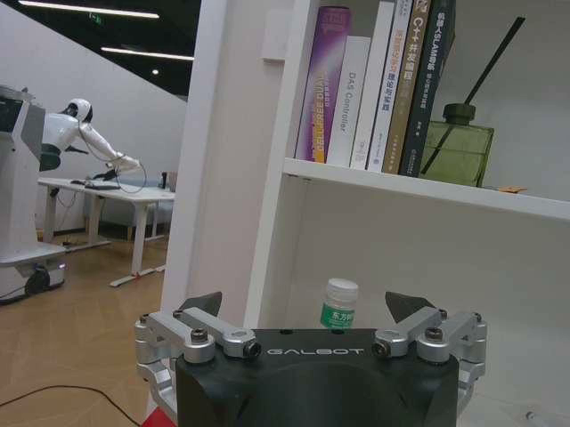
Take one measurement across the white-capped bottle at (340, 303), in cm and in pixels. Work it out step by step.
Actual size ≈ 3.7 cm
Opposite edges: (324, 301), (354, 306)
Size in pixels = √((354 - 324)² + (306 - 301)²) = 30 px
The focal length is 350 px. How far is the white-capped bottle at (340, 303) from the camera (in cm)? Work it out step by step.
Distance = focal length × actual size / size in pixels = 350 × 3.7 / 30 = 43.2 cm
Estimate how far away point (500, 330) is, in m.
0.601
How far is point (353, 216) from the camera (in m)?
0.632
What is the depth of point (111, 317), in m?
2.243
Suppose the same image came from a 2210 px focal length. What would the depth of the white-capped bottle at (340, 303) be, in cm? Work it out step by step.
Distance = focal length × actual size / size in pixels = 2210 × 3.7 / 30 = 272.6 cm
